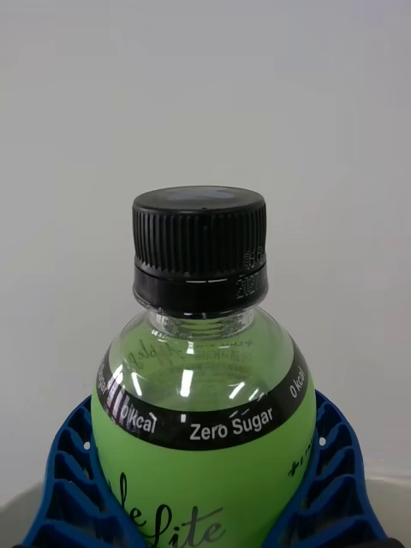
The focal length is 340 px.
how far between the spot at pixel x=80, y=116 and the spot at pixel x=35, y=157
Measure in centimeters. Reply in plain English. My estimate is 5.4 cm.
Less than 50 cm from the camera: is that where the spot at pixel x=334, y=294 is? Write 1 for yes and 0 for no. 1
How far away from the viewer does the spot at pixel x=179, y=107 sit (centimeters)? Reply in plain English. I'd say 26.6 cm.
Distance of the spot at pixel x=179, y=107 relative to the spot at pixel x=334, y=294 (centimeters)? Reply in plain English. Approximately 19.3 cm.
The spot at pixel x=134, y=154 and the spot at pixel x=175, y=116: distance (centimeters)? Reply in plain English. 4.5 cm
